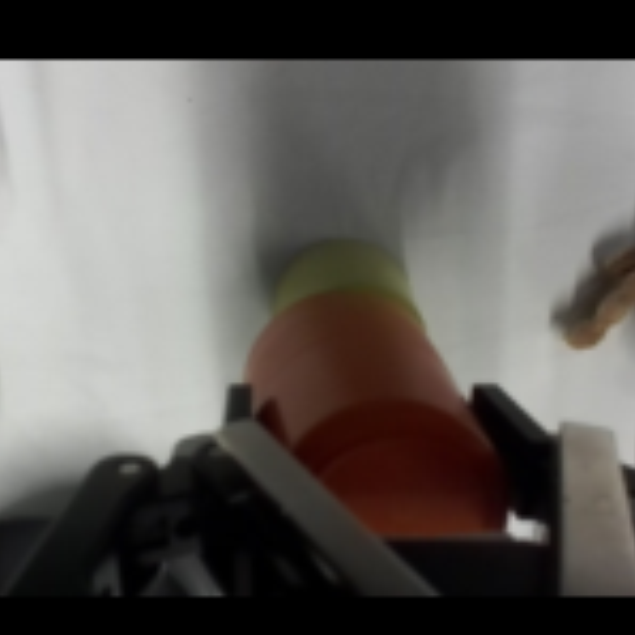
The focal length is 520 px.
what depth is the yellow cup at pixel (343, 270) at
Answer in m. 0.236 metres or so.
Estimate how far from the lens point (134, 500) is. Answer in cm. Point (134, 500) sits about 9.4 centimetres away.
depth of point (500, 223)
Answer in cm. It's about 28.8 centimetres away.
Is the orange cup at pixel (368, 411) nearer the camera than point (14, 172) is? yes
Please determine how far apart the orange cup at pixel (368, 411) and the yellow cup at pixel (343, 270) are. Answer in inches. It's about 4.9 inches.
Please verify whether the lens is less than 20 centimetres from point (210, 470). yes
